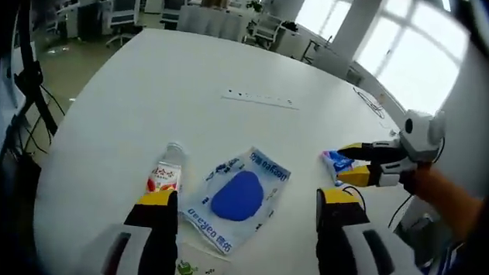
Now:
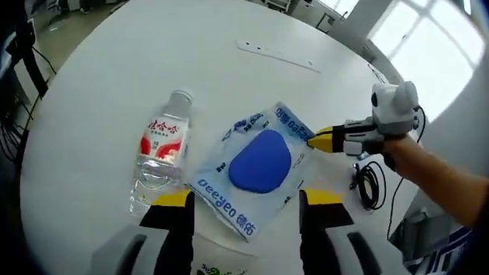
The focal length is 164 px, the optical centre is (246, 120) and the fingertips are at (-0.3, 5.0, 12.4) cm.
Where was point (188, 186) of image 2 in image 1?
[181, 213]
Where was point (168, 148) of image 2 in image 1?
[167, 187]
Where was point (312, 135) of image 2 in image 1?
[285, 171]
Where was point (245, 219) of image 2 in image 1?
[223, 239]
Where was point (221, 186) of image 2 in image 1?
[205, 214]
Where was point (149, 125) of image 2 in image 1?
[152, 171]
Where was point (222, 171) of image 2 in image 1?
[206, 203]
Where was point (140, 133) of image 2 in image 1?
[146, 177]
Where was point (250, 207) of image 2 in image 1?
[228, 231]
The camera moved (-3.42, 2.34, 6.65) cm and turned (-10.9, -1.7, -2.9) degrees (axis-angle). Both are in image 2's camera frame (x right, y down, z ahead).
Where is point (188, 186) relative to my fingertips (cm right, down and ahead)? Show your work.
In image 1: (181, 213)
Lens distortion: too large to triangulate
Estimated depth ≈ 15.8 cm
Right of the camera ≈ -6.3 cm
Down from the camera ≈ 7.2 cm
From the fingertips = (right, down, depth) - fingertips = (-6.3, 7.2, 15.8) - (-0.3, 5.0, 12.4) = (-6.0, 2.2, 3.4) cm
Is that point where the fingertips would close? no
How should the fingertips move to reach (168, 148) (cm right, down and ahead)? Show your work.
In image 1: (167, 187)
Lens distortion: too large to triangulate
Estimated depth ≈ 14.4 cm
Right of the camera ≈ -7.6 cm
Down from the camera ≈ 2.8 cm
From the fingertips = (right, down, depth) - fingertips = (-7.6, 2.8, 14.4) - (-0.3, 5.0, 12.4) = (-7.3, -2.2, 2.0) cm
Is that point where the fingertips would close? no
